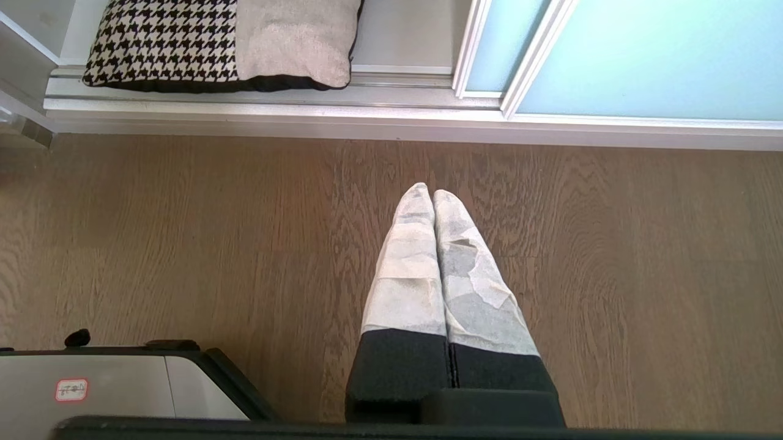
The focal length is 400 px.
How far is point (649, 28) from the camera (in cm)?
50.7
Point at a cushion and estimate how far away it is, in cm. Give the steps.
Location: (221, 42)
Endpoints: (90, 46), (353, 46)
Apparent span = 353 - 90 = 263 px
Physical span ≈ 42.7 cm
Distance from the camera = focal length × physical span / apparent span = 400 × 42.7 / 263 = 64.9 cm
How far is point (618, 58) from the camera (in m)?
0.565
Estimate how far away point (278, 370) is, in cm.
68.6
